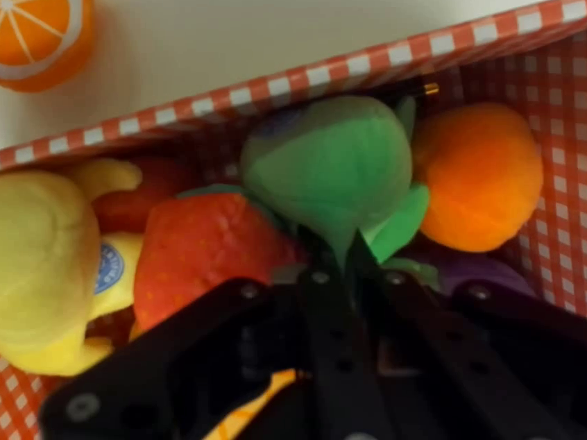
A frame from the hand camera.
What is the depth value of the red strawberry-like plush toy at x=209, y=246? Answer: About 16 cm.
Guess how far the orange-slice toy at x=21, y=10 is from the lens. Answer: 18 cm or so.
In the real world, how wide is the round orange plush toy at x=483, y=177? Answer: roughly 4 cm
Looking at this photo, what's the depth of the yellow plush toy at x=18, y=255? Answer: It's about 14 cm away.
